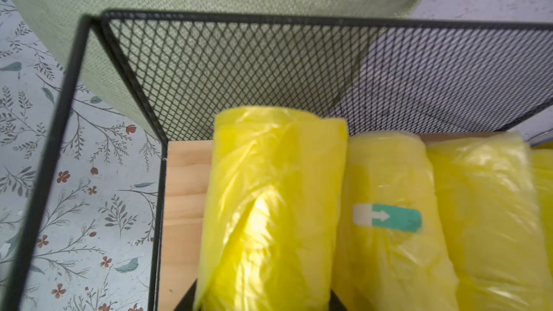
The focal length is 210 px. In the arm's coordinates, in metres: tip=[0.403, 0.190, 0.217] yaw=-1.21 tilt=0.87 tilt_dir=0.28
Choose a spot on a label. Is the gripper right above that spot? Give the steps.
Label: pixel (370, 214)
Spot straight below the gripper: (245, 274)
Error right in the image ≈ 0.052 m
Error up in the image ≈ 0.031 m
Image right, in the arm's axes = (cos(yaw), sin(yaw)) = (cos(-1.21), sin(-1.21)) = (0.353, -0.936)
Image up, in the arm's axes = (-sin(yaw), cos(yaw)) = (0.936, 0.353)
Move = error right × image right + error up × image up = 0.052 × (0.353, -0.936) + 0.031 × (0.936, 0.353) = (0.047, -0.038) m
Goal = tip + move = (0.403, 0.190) + (0.047, -0.038) = (0.450, 0.152) m
Length of the move = √(0.047² + (-0.038)²) = 0.060 m
Lined up (within 0.02 m)? 0.060 ≥ 0.02, so no
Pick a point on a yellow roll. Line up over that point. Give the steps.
Yellow roll: pixel (279, 151)
Spot straight below the gripper: (245, 274)
Error right in the image ≈ 0.002 m
Error up in the image ≈ 0.042 m
Image right, in the arm's axes = (cos(yaw), sin(yaw)) = (cos(-1.21), sin(-1.21)) = (0.353, -0.936)
Image up, in the arm's axes = (-sin(yaw), cos(yaw)) = (0.936, 0.353)
Move = error right × image right + error up × image up = 0.002 × (0.353, -0.936) + 0.042 × (0.936, 0.353) = (0.040, 0.013) m
Goal = tip + move = (0.403, 0.190) + (0.040, 0.013) = (0.443, 0.203) m
Length of the move = √(0.040² + 0.013²) = 0.042 m
Lined up before moving (within 0.02 m)? 0.042 ≥ 0.02, so no
